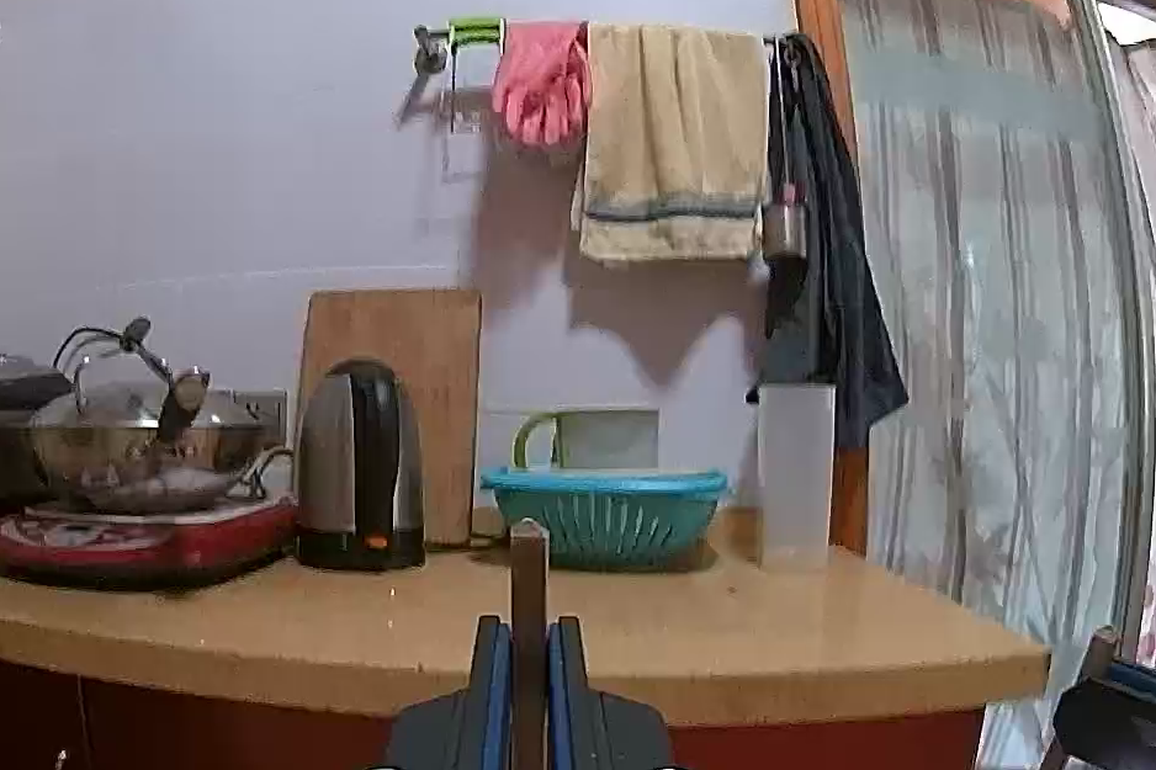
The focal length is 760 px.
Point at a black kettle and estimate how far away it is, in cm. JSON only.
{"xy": [361, 467], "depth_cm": 79.8}
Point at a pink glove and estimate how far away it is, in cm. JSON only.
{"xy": [540, 85], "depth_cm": 93.4}
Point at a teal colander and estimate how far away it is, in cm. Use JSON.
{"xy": [602, 516], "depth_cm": 80.6}
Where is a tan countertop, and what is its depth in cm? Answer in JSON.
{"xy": [408, 633], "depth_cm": 58.5}
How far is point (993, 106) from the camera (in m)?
1.222
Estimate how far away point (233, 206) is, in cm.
109.3
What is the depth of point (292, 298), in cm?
109.0
